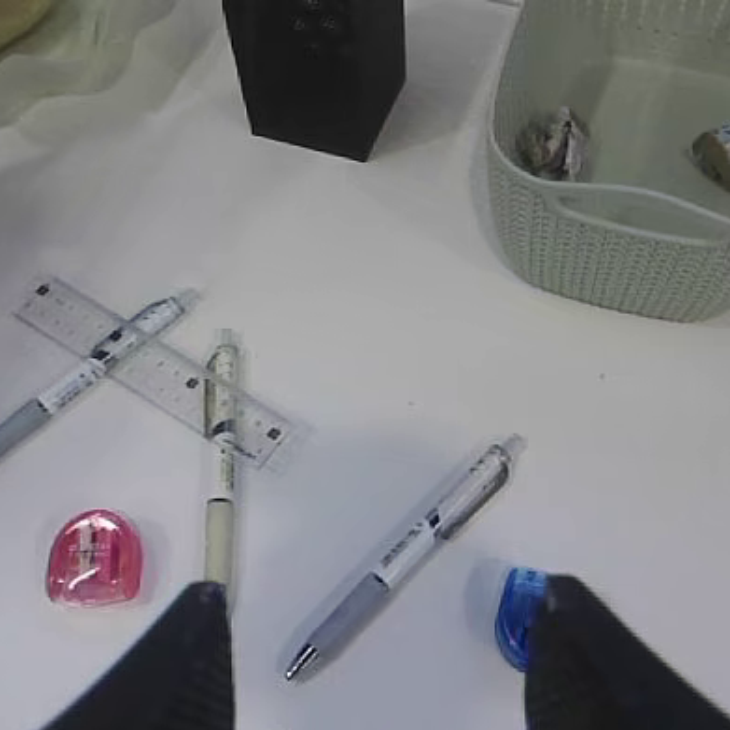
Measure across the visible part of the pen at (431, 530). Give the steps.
Actual span ≈ 15.2 cm
Opposite edges: (285, 677), (521, 441)
Span in the image = √((521 − 285)² + (677 − 441)²) = 334 px
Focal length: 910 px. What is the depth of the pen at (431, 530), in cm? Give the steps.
Depth = focal length × actual span / span in the image = 910 × 15.2 / 334 = 41.4 cm
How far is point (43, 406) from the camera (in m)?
0.443
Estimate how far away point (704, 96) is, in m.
0.524
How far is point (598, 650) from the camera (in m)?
0.096
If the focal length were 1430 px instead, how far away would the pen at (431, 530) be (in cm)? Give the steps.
Depth = focal length × actual span / span in the image = 1430 × 15.2 / 334 = 65.1 cm
